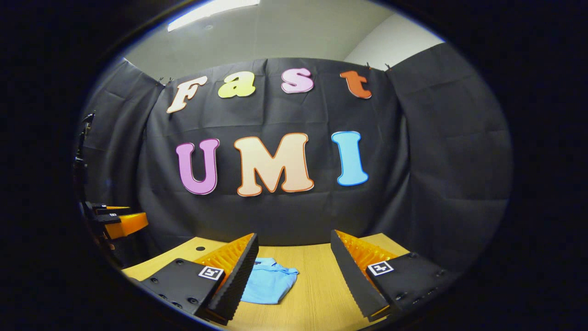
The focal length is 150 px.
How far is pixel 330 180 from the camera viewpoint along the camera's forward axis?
2.184ft

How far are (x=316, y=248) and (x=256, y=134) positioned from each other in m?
0.70

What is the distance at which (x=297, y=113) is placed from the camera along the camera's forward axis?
0.72 m

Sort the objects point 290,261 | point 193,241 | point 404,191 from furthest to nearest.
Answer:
point 404,191
point 193,241
point 290,261

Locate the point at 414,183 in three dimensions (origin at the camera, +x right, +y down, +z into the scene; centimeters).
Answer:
(71.8, 9.9, 66.4)

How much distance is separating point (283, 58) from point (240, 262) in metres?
1.24

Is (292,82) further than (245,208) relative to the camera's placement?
Yes

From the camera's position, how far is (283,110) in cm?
72.4

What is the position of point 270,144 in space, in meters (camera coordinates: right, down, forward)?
(-0.113, -0.132, 0.682)

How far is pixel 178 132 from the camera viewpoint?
619 mm

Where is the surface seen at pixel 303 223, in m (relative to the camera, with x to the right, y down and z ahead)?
(0.041, 0.293, 0.652)

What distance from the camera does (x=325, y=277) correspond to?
14.62 inches

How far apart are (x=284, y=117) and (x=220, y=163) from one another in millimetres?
414

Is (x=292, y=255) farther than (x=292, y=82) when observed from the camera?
No

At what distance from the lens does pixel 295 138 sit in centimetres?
69.1

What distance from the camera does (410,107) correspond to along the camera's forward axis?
2.240 feet

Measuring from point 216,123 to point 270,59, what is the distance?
2.282 ft

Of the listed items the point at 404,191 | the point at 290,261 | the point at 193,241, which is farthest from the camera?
the point at 404,191

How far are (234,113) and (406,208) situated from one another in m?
1.18

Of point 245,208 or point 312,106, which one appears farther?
point 312,106

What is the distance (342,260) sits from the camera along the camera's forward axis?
0.311 feet

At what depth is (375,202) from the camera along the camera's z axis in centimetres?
67.4

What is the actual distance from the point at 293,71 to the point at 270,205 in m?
0.96
